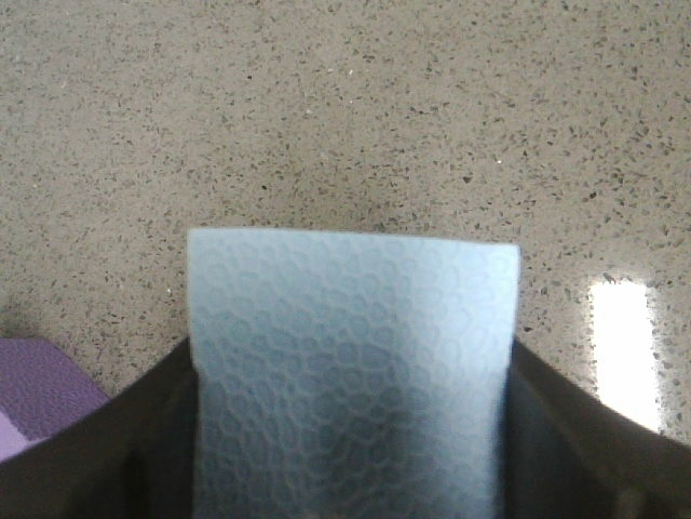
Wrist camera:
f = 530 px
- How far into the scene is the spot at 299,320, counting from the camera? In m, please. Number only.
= 0.093
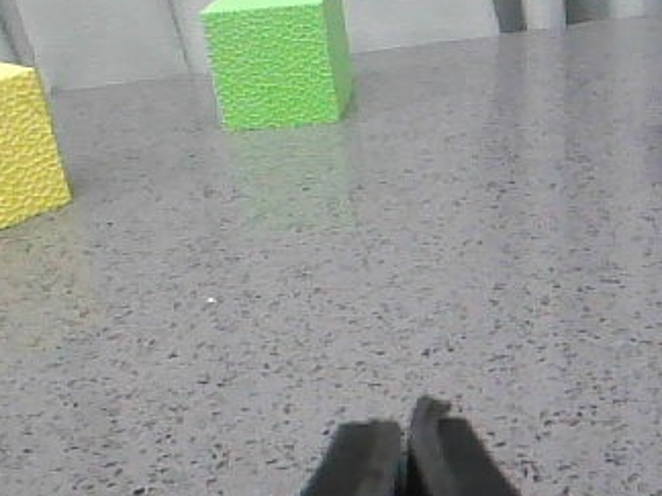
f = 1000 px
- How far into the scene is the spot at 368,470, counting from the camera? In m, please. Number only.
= 0.102
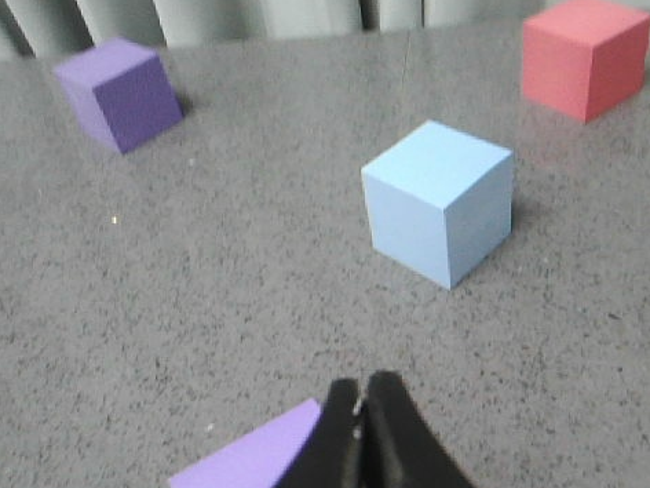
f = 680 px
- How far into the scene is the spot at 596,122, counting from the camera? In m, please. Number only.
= 0.469
